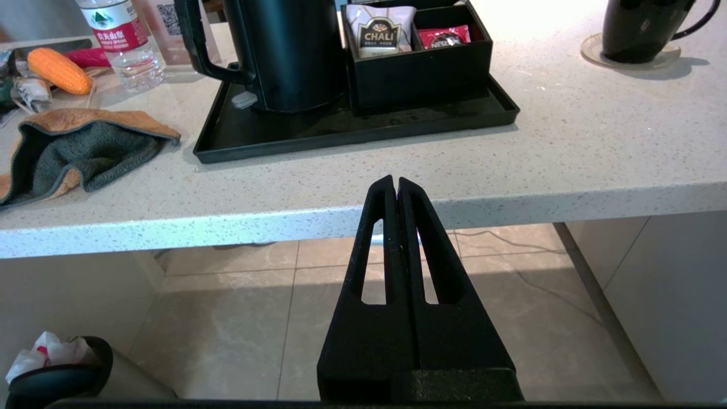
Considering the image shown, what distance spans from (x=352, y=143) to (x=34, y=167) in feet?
1.152

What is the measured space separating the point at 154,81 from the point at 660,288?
116.7 cm

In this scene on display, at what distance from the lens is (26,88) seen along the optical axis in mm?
540

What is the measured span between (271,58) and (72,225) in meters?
0.270

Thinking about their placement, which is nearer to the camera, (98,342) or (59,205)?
(59,205)

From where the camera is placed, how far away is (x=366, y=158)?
1.302ft

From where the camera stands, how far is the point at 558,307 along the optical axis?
1203mm

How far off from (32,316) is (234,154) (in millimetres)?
957

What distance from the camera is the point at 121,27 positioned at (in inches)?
20.29

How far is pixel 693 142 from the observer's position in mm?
366

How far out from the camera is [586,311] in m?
1.181

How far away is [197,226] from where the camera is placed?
0.361m

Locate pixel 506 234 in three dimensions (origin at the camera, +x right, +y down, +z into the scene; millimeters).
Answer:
(553, 112, 1414)

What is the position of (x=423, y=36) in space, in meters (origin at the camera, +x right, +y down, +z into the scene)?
(0.080, -0.221, 0.485)

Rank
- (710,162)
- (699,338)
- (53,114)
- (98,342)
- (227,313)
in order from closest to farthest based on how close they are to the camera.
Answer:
(710,162) → (53,114) → (699,338) → (98,342) → (227,313)

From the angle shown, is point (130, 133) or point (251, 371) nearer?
point (130, 133)

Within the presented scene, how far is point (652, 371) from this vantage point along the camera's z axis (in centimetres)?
95.6

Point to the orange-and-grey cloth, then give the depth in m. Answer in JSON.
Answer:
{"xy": [80, 150], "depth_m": 0.416}
